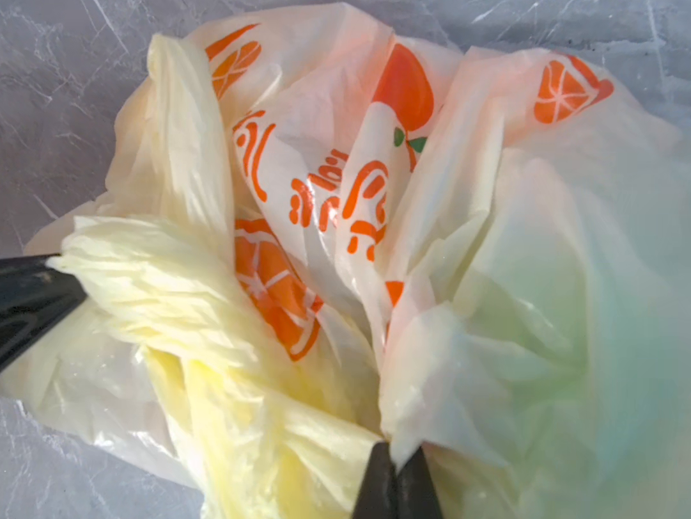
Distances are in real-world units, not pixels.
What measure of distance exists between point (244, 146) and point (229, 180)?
0.038ft

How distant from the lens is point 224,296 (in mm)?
124

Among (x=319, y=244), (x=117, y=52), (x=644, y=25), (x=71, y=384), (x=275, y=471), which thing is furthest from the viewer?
(x=117, y=52)

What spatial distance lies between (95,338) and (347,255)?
0.087 meters

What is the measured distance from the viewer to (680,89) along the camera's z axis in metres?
0.182

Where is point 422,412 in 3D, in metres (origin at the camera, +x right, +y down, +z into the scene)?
(0.016, 0.028, 0.088)

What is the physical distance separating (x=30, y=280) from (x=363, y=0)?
214 mm

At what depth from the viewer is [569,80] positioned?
0.439ft

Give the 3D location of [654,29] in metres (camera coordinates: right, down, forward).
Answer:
(0.153, -0.107, 0.187)

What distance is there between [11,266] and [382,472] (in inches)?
4.27

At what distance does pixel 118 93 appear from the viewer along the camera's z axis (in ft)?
1.015

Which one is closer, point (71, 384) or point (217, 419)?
point (217, 419)

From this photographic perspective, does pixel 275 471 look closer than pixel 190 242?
Yes

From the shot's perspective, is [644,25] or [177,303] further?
[644,25]

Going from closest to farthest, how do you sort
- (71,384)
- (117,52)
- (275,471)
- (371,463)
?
1. (371,463)
2. (275,471)
3. (71,384)
4. (117,52)

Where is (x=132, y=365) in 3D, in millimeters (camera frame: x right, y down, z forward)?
(-67, 31, 151)

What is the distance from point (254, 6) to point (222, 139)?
174mm

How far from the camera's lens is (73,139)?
32.1 cm

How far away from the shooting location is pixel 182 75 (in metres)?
0.151

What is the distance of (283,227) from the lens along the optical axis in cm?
13.7

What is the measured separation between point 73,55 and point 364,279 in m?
0.324

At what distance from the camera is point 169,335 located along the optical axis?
12.5 cm

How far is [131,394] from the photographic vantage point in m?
0.154
